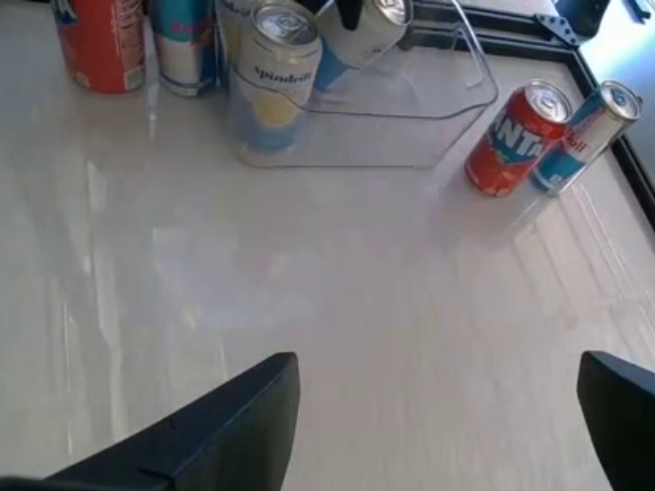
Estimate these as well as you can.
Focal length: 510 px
Which would survive longer if the image were gradually cropped from the left: the blue can @ <193, 30> or the red can @ <526, 128>?
The red can
If a laser pointer held at the blue can @ <193, 30> put its dot on the red can @ <526, 128>, in which direction across the image was it shining, left or right?
Right
Reading the picture as a north-up map, is the red can @ <526, 128> further north than the blue can @ <193, 30>?
No
